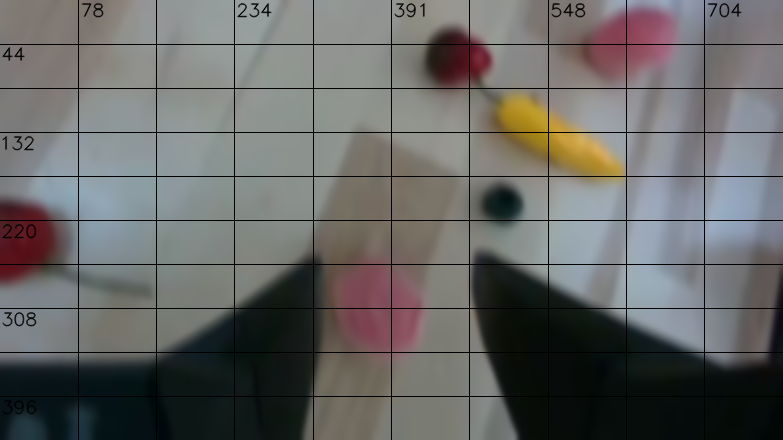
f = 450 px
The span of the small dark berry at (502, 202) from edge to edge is 1.6 cm.
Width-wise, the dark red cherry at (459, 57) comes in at 2.4 cm.
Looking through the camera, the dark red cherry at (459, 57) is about 16.7 cm away.
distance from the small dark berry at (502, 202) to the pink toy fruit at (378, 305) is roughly 6.7 cm
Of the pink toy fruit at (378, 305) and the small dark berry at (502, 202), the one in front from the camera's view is the pink toy fruit.
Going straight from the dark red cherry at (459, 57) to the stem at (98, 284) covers 14.6 cm.
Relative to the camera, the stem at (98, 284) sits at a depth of 13.8 cm.
